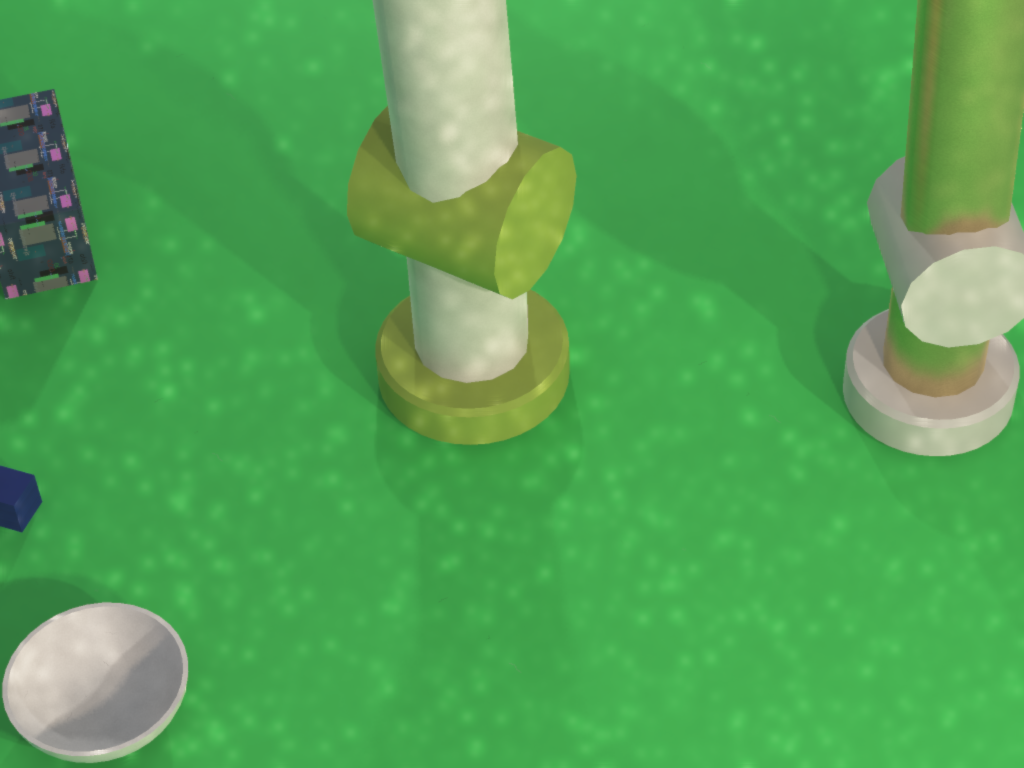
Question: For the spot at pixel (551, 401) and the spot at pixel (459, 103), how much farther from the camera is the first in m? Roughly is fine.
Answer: 0.2 meters

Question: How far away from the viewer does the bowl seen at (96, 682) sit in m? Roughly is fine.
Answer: 1.3 meters

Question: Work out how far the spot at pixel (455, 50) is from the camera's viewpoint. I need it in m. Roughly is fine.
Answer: 1.2 meters

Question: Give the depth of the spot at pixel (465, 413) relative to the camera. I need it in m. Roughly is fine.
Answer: 1.4 meters

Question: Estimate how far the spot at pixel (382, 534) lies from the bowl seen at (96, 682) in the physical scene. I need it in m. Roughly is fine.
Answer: 0.2 meters

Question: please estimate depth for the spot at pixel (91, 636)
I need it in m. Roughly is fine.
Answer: 1.3 meters

